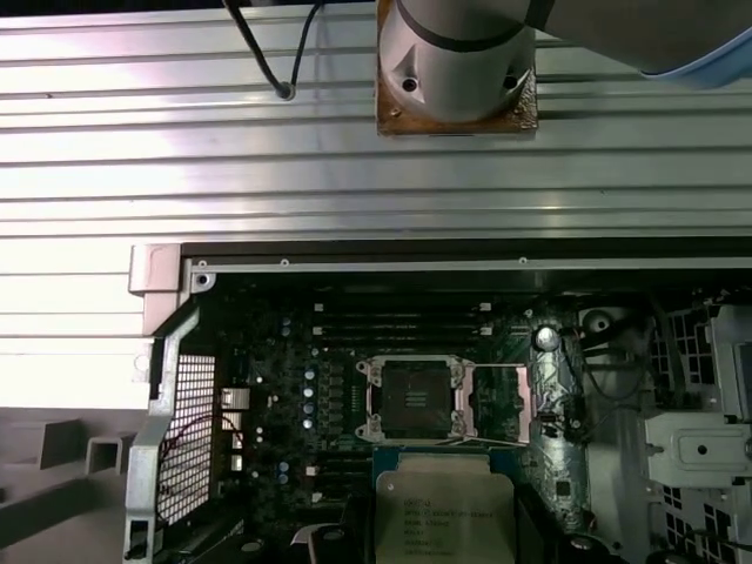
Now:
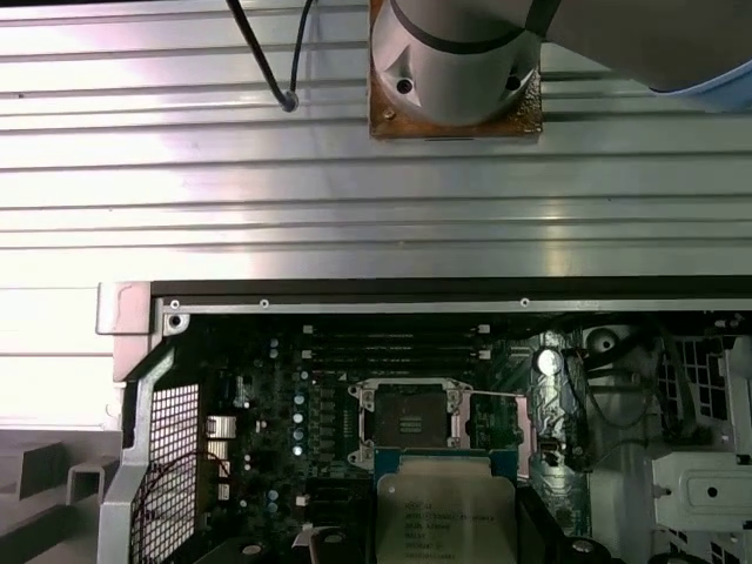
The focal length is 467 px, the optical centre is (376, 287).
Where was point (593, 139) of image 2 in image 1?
[586, 135]
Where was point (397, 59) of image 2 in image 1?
[403, 59]
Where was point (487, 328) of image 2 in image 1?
[488, 306]
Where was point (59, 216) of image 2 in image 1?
[83, 206]
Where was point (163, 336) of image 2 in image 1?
[191, 294]
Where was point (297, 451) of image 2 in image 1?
[307, 425]
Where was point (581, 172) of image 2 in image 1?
[575, 165]
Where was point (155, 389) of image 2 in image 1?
[180, 347]
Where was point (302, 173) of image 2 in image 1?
[313, 166]
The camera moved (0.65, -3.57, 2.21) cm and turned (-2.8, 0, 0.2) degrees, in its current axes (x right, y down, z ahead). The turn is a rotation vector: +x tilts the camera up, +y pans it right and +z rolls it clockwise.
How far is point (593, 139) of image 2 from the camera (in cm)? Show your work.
Match in image 1: (586, 135)
Lens distortion: small
With the camera's turn undone = (586, 135) rotated by (2.8, 0, -0.2) degrees = (589, 109)
Shift in y = 109 − 139 = -30 px
Pixels from centre = 109 − 287 = -178 px
Depth = (focal length × move down − pixels from centre × move ahead) / shift = (467 × (-3.57) − (-178) × 2.21) / (-30) = (-1667.19 − (-393.38)) / (-30) = -1273.81 / (-30) = 42.5 cm
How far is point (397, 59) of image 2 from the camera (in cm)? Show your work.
Match in image 1: (403, 59)
Lens distortion: small
With the camera's turn undone = (403, 59) rotated by (2.8, 0, -0.2) degrees = (403, 30)
Shift in y = 30 − 59 = -29 px
Pixels from centre = 30 − 287 = -257 px
Depth = (focal length × move down − pixels from centre × move ahead) / shift = (467 × (-3.57) − (-257) × 2.21) / (-29) = (-1667.19 − (-567.97)) / (-29) = -1099.22 / (-29) = 37.9 cm
